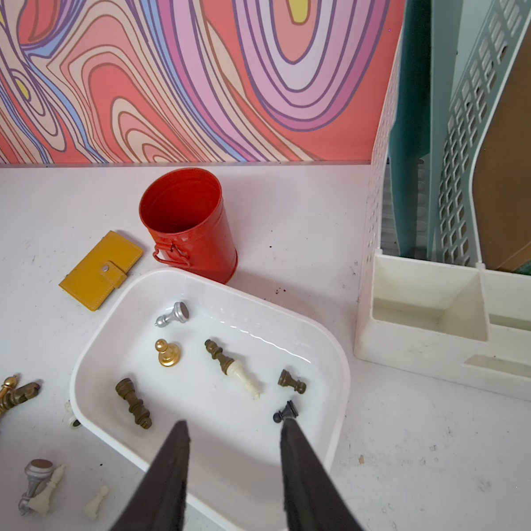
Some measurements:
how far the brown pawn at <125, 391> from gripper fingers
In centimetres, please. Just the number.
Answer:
27.6
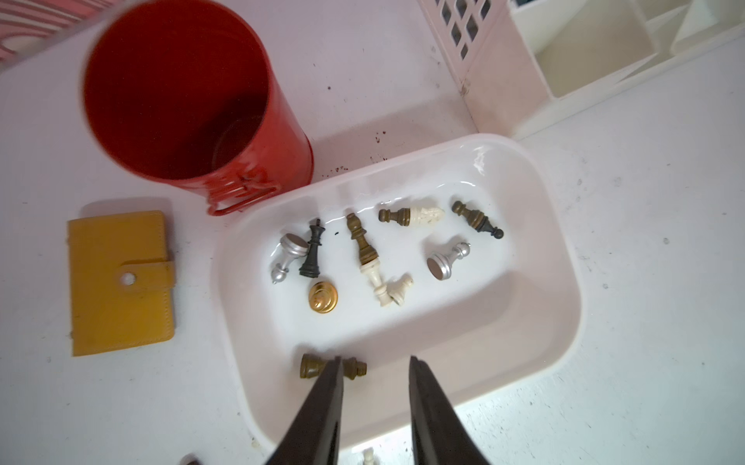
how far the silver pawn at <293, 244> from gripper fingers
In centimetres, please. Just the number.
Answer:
14.6
